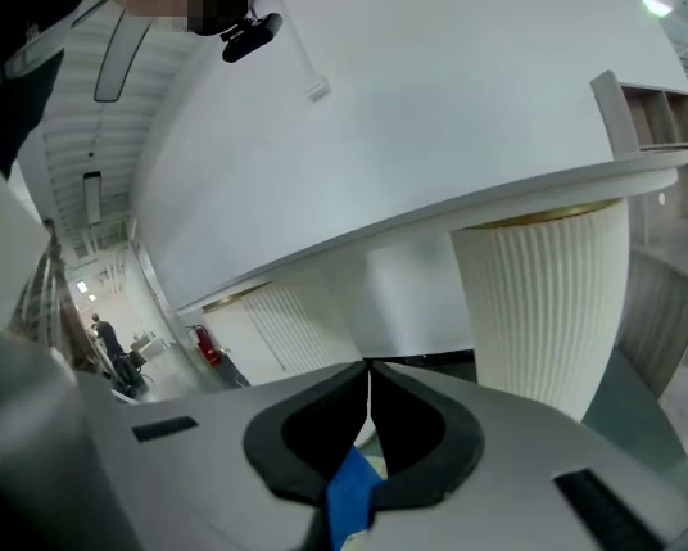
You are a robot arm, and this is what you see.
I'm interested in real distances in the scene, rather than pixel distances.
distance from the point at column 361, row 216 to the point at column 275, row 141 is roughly 22 in
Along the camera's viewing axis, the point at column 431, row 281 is 28 in out.
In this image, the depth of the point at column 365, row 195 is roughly 28 in.
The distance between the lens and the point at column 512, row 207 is 4 in.
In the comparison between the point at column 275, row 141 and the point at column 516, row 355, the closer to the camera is the point at column 516, row 355.
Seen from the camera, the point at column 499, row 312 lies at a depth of 8 in.
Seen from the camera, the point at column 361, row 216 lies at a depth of 29 in.
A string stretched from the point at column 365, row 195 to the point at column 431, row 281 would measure 17 in.
